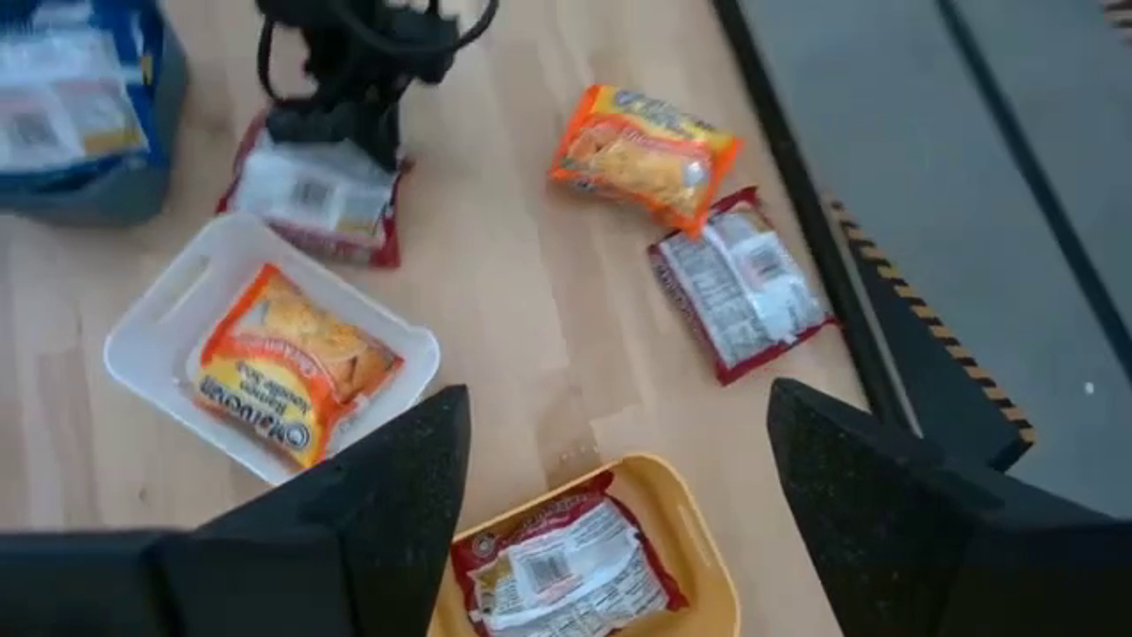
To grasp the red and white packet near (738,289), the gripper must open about 101 millimetres.
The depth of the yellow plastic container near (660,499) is 441 millimetres.
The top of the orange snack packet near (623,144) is 53 millimetres above the table.
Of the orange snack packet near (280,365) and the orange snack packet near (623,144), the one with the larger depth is the orange snack packet near (623,144).
